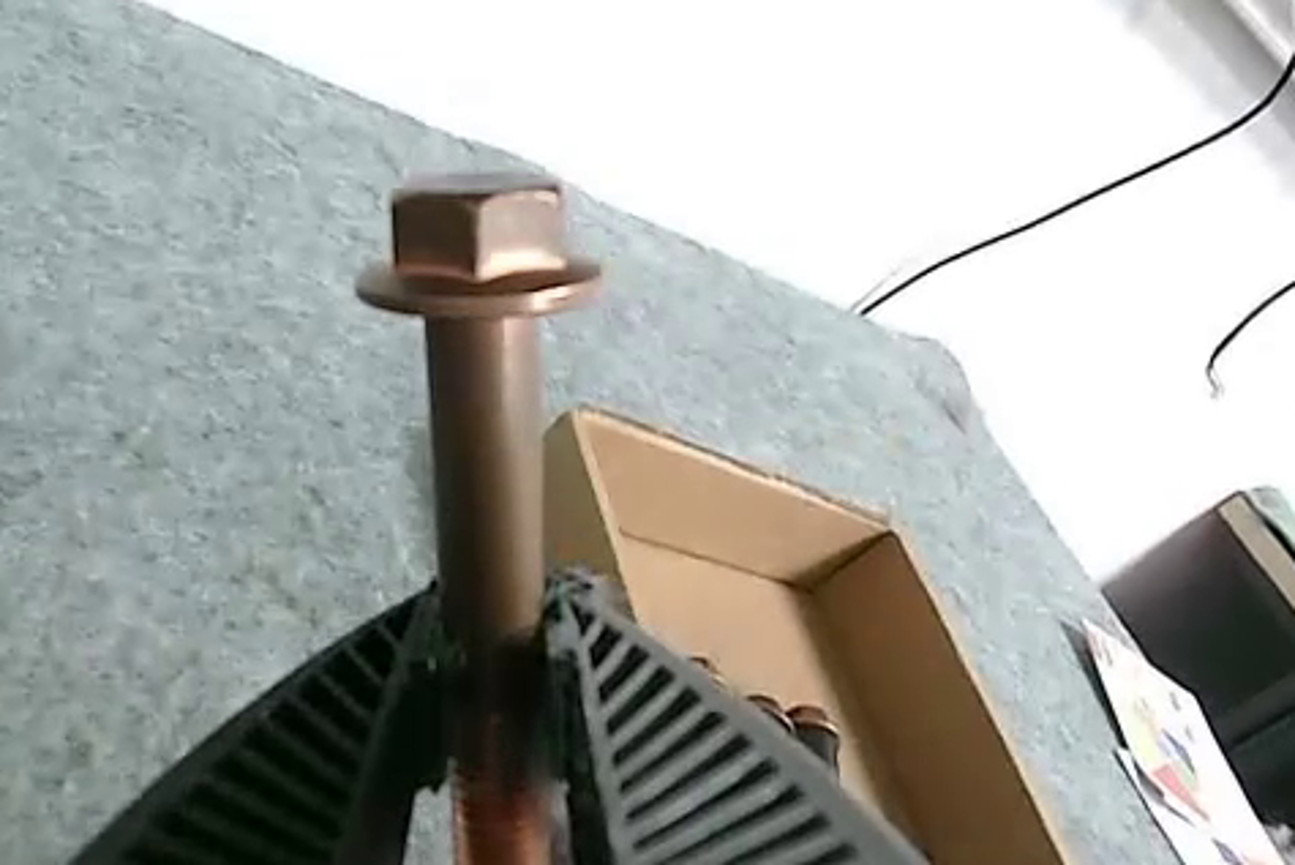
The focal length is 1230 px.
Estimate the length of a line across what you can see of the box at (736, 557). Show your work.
Real size ≈ 18.6 cm
Opposite edges: (565, 415), (1049, 818)
Apparent size = sqrt((1049 - 565)^2 + (818 - 415)^2) = 630 px
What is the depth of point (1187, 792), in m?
0.558
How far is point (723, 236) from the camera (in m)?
0.628
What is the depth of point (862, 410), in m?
0.617
